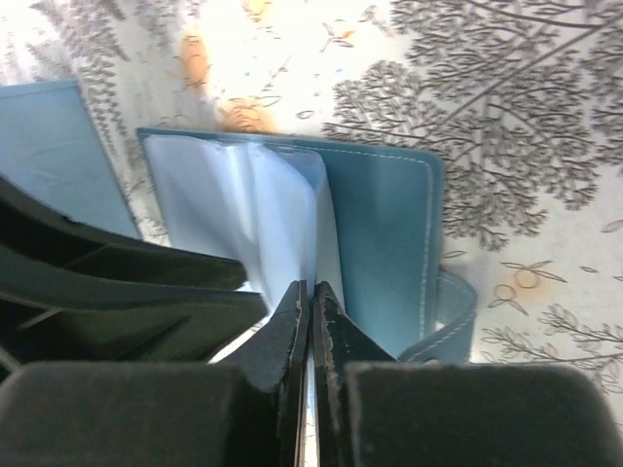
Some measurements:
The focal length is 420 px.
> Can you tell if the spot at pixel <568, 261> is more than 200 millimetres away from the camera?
no
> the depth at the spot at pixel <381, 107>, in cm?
Approximately 13.5 centimetres.
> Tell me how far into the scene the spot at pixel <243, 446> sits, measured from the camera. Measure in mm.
Roughly 36 millimetres.
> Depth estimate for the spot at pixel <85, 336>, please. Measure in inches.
I'd say 5.9 inches.
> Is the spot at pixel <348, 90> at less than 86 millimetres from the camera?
no
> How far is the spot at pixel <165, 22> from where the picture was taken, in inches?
Around 7.2 inches.
